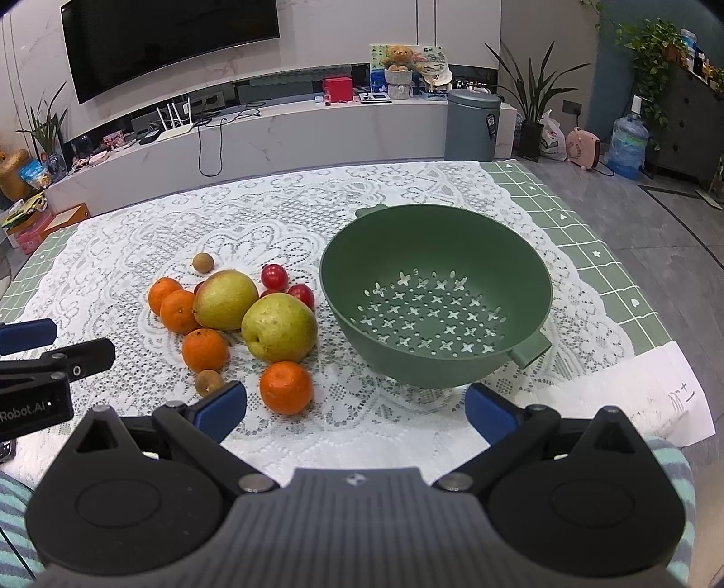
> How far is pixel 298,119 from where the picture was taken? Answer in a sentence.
The range from the camera to pixel 298,119 is 1.42 m.
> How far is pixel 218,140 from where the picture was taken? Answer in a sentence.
The range from the camera to pixel 218,140 is 1.43 m.
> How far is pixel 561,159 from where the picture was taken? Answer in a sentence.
The range from the camera to pixel 561,159 is 1.66 m.
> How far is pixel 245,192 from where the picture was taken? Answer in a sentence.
The range from the camera to pixel 245,192 is 0.57 m.
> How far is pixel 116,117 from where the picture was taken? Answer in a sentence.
The range from the camera to pixel 116,117 is 1.40 m.
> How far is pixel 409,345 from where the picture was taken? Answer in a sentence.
The range from the camera to pixel 409,345 is 0.32 m.
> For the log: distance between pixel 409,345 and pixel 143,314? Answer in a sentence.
Between pixel 409,345 and pixel 143,314, the distance is 0.32 m.
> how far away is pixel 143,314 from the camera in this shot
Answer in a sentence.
In this image, the depth of pixel 143,314 is roughly 0.37 m.
